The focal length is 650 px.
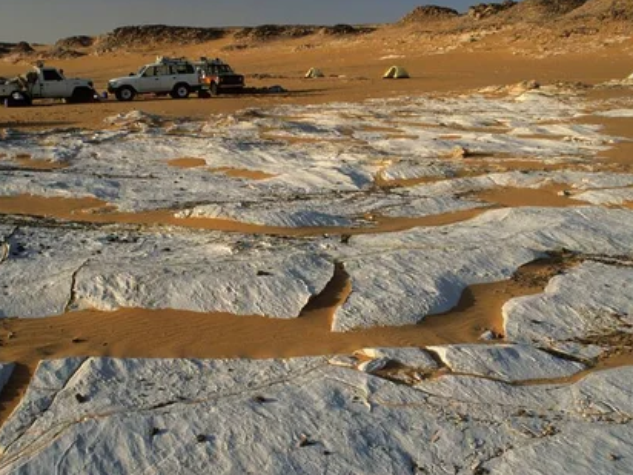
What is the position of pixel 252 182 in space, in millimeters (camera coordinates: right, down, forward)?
(-985, -849, 9928)

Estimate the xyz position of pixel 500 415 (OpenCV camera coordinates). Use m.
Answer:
(1.09, 1.06, 3.84)

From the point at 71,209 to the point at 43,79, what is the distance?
16.3 m

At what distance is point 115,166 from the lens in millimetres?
10948

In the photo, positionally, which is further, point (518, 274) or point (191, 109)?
point (191, 109)

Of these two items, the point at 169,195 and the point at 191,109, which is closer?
the point at 169,195

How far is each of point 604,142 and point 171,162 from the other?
9124 mm

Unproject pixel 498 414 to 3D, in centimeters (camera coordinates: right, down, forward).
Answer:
(108, 105, 385)

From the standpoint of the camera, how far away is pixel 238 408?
3816mm

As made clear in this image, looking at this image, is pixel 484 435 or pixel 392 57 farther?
pixel 392 57

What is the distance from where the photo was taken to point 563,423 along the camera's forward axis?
3773mm

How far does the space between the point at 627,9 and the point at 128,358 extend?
45855 mm

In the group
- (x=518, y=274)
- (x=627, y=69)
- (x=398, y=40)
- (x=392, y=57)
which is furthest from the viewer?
(x=398, y=40)

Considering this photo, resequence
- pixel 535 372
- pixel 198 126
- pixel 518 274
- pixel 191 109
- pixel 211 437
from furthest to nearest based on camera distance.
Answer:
pixel 191 109, pixel 198 126, pixel 518 274, pixel 535 372, pixel 211 437

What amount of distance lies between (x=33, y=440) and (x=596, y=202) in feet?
25.9

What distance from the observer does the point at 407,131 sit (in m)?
15.7

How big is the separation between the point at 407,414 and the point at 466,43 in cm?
4569

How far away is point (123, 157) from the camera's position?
11.8m

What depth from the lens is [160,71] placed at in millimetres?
24196

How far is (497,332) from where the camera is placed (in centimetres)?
507

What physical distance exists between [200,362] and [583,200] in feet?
21.6

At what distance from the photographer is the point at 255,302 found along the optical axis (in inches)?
210

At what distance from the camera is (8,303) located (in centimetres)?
522
